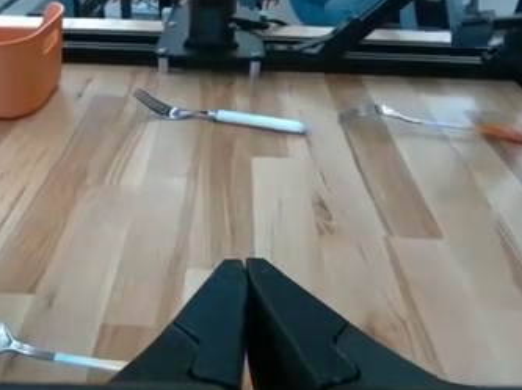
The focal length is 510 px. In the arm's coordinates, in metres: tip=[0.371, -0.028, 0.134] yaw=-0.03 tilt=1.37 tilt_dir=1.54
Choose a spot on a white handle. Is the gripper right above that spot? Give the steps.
White handle: at (273, 122)
Where the gripper would land: below the picture
Gap right in the picture ≈ 0.056 m
Gap up in the picture ≈ 0.359 m
Picture right, in the arm's axes = (cos(yaw), sin(yaw)) = (cos(-0.03), sin(-0.03)) = (1.000, -0.030)
Picture up, in the arm's axes = (-sin(yaw), cos(yaw)) = (0.030, 1.000)
Move = gap right × picture right + gap up × picture up = 0.056 × (1.000, -0.030) + 0.359 × (0.030, 1.000) = (0.067, 0.357) m
Target = tip + move = (0.371, -0.028) + (0.067, 0.357) = (0.438, 0.329) m
Length of the move = √(0.067² + 0.357²) = 0.363 m
Lined up (within 0.02 m)? 0.363 ≥ 0.02, so no
